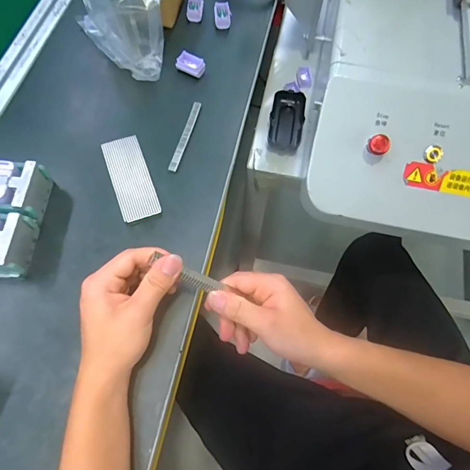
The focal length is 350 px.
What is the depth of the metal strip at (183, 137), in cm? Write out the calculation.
Opposite edges: (199, 102), (171, 172)
Real size ≈ 9.4 cm
Size in the image = √((199 − 171)² + (172 − 102)²) = 75 px
Distance = focal length × real size ÷ size in the image = 350 × 9.4 ÷ 75 = 43.9 cm
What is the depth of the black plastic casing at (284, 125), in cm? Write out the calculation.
Opposite edges: (292, 90), (281, 151)
Real size ≈ 9.9 cm
Size in the image = √((292 − 281)² + (151 − 90)²) = 62 px
Distance = focal length × real size ÷ size in the image = 350 × 9.9 ÷ 62 = 55.9 cm
